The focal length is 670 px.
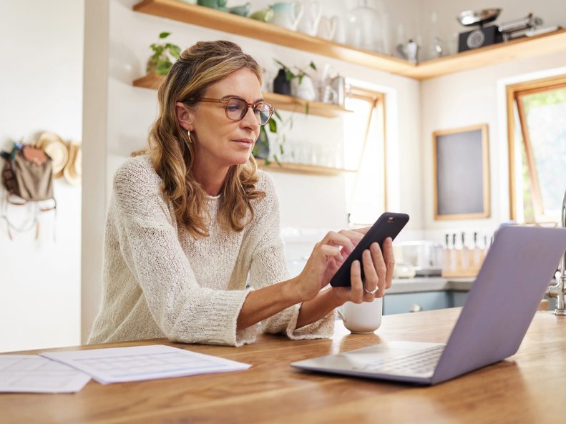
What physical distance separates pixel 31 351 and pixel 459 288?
10.5 ft

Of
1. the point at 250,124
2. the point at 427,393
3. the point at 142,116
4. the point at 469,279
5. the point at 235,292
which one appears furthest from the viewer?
the point at 469,279

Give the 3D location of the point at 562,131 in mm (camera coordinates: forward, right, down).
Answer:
(4522, 1897, -545)

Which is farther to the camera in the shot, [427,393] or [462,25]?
[462,25]

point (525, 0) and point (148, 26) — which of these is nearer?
point (148, 26)

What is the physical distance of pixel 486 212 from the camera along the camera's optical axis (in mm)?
4720

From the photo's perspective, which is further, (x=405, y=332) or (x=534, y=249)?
(x=405, y=332)

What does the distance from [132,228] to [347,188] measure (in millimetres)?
3493

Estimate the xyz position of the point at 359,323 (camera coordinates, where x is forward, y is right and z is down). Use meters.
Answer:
(1.51, 0.17, 0.25)

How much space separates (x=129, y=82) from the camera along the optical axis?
3410 mm

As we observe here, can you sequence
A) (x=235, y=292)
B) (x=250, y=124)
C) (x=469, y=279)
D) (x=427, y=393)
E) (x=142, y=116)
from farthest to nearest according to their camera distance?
(x=469, y=279)
(x=142, y=116)
(x=250, y=124)
(x=235, y=292)
(x=427, y=393)

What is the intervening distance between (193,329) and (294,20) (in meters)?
3.05

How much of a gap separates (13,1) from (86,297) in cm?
227

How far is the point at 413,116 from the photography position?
5.14 m

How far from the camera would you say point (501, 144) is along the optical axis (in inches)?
185

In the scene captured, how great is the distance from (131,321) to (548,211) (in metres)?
3.68

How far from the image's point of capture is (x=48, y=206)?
4.84 meters

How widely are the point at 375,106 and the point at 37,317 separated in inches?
114

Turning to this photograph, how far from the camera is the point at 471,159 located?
4842mm

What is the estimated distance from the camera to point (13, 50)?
4446 mm

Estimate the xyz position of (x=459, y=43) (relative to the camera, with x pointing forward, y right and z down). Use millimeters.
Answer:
(4652, 1230, -1180)

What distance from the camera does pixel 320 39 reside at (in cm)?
409

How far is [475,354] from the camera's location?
97 centimetres
